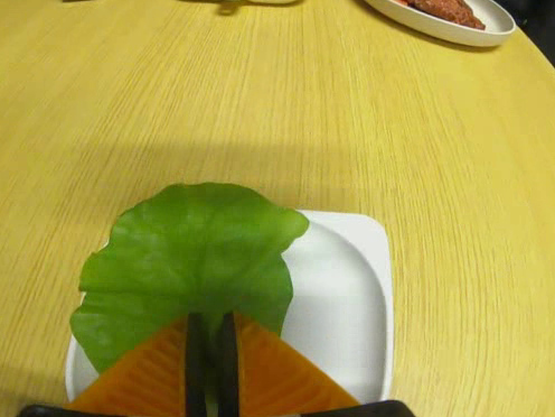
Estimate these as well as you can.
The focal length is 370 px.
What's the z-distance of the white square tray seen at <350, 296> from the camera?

16.8 centimeters.

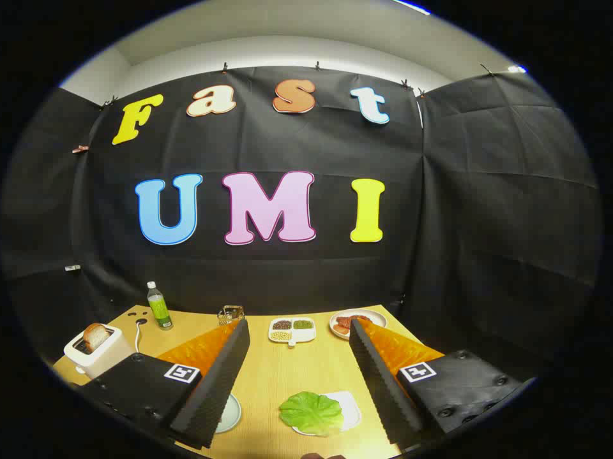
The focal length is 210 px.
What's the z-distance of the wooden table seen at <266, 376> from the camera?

39.4 centimeters.

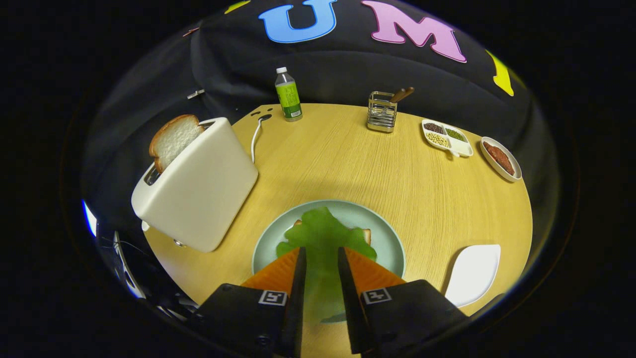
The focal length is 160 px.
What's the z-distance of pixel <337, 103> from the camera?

59.0 centimeters.

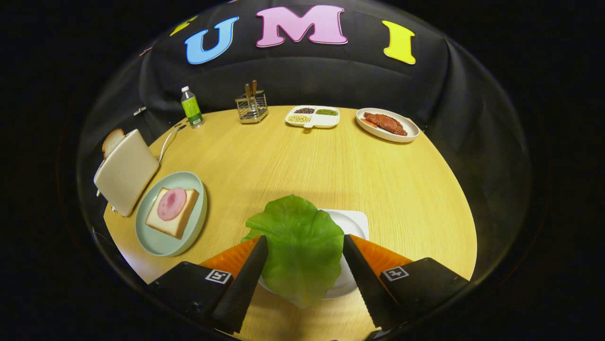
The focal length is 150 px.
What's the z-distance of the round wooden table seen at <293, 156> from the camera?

32.3 centimeters.

